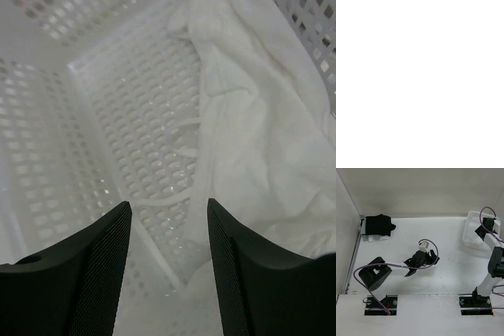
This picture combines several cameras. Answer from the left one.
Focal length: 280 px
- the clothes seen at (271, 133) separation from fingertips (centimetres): 12.3
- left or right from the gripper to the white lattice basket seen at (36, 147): left
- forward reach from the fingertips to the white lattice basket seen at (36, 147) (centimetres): 7.7
